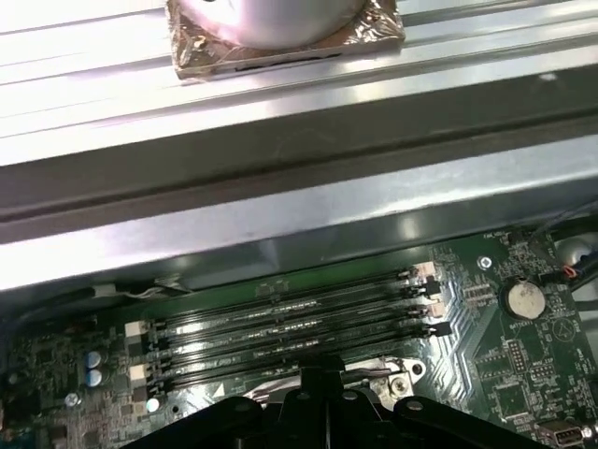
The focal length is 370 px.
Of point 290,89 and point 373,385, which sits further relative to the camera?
point 290,89

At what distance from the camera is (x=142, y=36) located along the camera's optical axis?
0.853 ft

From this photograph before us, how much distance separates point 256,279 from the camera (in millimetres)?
200

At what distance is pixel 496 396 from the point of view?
0.636 feet

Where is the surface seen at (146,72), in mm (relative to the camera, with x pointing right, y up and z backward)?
(-106, 108, -254)

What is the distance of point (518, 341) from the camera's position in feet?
0.66

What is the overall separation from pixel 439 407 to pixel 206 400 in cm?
12.8

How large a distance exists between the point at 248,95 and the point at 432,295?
174mm

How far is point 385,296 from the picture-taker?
7.93 inches

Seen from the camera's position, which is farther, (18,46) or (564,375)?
(18,46)

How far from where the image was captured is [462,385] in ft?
0.64

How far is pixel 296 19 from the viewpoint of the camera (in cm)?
23.7

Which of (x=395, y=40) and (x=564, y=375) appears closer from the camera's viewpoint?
(x=564, y=375)

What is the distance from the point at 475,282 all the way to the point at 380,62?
6.38 inches

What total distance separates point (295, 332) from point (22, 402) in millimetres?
140

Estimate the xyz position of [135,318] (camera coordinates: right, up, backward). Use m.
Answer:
(-0.088, -0.048, -0.198)

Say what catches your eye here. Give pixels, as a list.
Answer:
- case wall (299,200)

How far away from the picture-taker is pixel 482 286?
0.21 m
